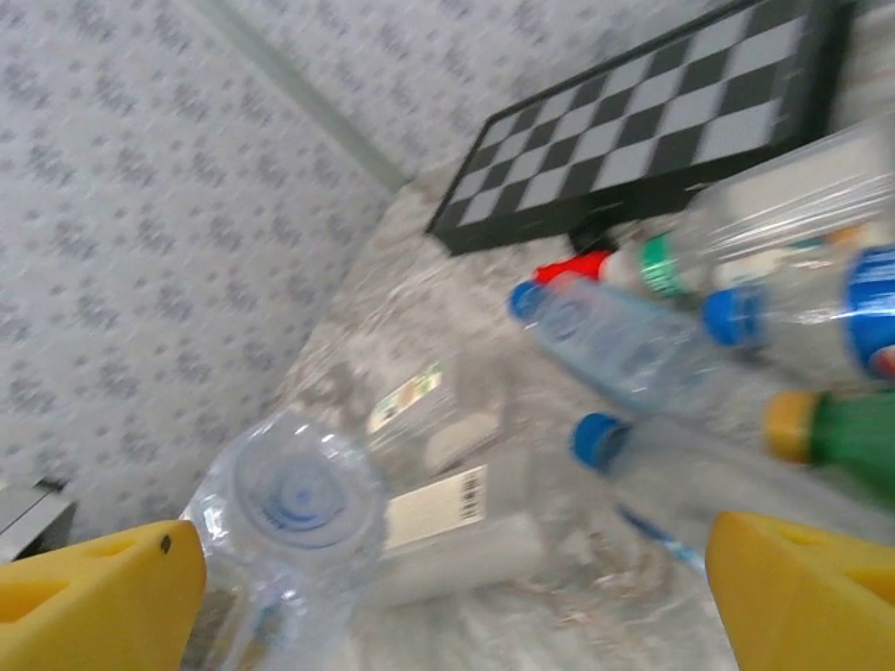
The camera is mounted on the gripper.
Operator: camera to the blue cap located at x=597, y=436 distance pls
Answer in inches.
Robot: approx. 11.1 inches
Operator: how far away is the blue label located at x=871, y=287 from the camera in this shot
Answer in inches.
Robot: approx. 8.4 inches
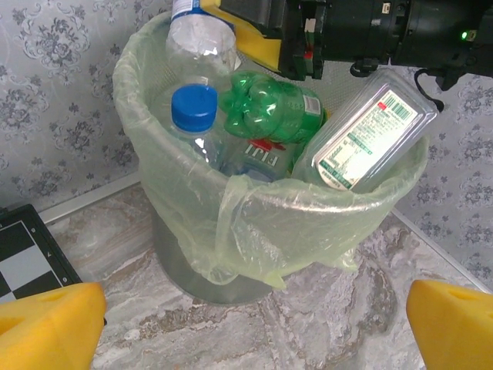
Operator: camera to the green bottle located at x=264, y=107 distance pls
Answer in inches.
Robot: approx. 10.3 inches
Operator: how far away is the blue-capped bottle located at x=194, y=102 from the camera in this shot
Answer in inches.
Robot: approx. 8.6 inches
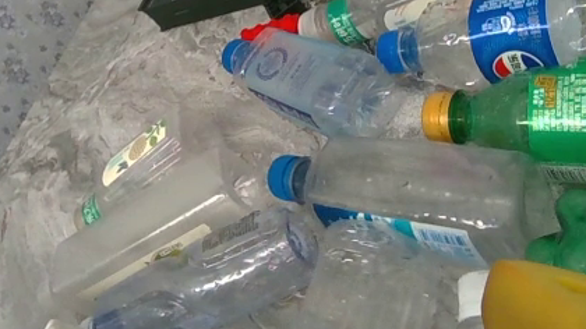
Operator: camera to the blue label located at x=509, y=16 distance pls
Answer in inches.
Robot: approx. 11.6 inches
Operator: how far away is the blue cap located at x=286, y=188 from the camera in this shot
Answer in inches.
Robot: approx. 13.7 inches
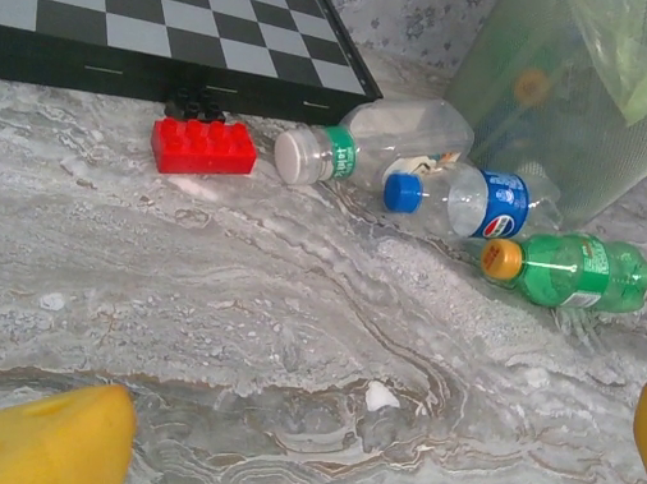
Operator: camera to the blue-capped bottle located at x=460, y=201 distance pls
Answer in inches.
Robot: approx. 15.5 inches
Operator: how far away is the white-capped bottle located at x=386, y=137 from the camera in this shot
Answer in inches.
Robot: approx. 15.2 inches
